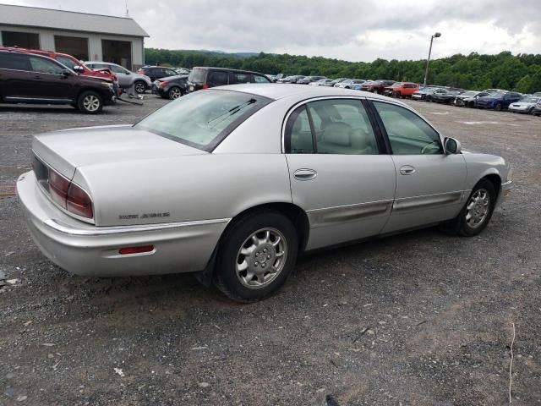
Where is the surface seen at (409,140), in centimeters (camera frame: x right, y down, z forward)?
(132, -59, 427)

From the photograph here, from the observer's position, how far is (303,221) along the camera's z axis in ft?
11.2

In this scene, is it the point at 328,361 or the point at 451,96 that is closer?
the point at 328,361

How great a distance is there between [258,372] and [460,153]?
320 centimetres

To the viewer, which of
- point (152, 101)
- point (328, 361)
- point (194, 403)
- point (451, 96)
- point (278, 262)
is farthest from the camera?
point (451, 96)

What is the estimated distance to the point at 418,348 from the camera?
116 inches

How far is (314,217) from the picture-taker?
3.44 m

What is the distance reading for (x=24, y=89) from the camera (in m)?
12.5

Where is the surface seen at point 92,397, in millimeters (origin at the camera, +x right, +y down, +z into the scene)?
(-919, 1007, 2328)

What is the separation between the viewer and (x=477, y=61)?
70062 millimetres

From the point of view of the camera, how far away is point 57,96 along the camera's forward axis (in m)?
13.0

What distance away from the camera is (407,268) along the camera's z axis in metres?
4.15

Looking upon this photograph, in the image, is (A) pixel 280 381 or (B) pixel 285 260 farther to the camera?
(B) pixel 285 260

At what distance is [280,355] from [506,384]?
1.34m

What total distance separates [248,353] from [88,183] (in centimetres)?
139

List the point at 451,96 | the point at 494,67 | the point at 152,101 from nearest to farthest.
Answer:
the point at 152,101
the point at 451,96
the point at 494,67

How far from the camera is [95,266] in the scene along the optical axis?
2.60m

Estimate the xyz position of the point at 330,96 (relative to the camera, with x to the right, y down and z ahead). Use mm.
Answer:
(503, -883, 3752)

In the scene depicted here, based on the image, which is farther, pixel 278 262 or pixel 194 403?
pixel 278 262

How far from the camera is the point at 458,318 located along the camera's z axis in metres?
3.33

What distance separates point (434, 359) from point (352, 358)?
0.53 meters

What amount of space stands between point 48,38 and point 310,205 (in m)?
41.4

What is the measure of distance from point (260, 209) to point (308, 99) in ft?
3.42
